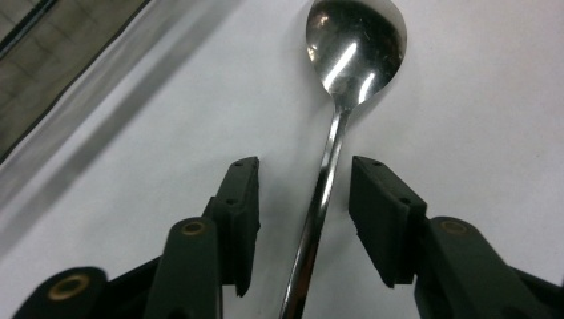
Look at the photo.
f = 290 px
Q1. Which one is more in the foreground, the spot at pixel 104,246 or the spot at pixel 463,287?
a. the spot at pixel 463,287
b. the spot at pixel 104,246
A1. a

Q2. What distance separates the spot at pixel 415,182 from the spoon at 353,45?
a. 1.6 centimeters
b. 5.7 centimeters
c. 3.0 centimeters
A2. b

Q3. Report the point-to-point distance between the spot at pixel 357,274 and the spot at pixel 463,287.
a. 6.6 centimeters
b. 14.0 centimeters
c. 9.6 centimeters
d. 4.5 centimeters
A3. a

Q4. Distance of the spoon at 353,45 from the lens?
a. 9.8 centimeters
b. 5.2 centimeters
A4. a

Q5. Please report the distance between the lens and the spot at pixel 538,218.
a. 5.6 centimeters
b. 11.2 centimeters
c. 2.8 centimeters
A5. b

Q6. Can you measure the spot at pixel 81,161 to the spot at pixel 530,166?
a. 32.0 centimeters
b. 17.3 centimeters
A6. b

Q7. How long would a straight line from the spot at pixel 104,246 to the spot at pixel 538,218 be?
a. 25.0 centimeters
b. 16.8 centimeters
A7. b

